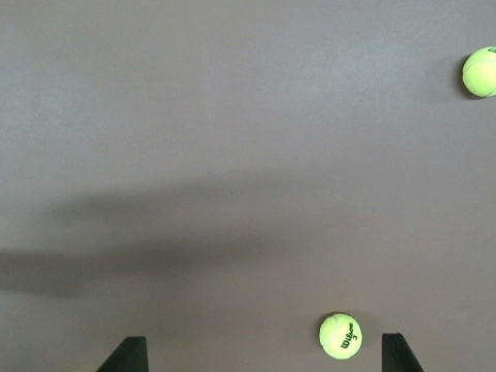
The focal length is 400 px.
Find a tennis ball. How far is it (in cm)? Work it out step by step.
Location: (489, 69)
Edge pixels: (489, 46), (489, 96)
Size in the image = 96 - 46 = 50 px
Actual size ≈ 6.5 cm
Depth = focal length · actual size / size in the image = 400 · 6.5 / 50 = 52.0 cm
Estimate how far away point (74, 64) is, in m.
0.596
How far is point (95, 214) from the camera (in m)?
0.644
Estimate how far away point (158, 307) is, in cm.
67.4
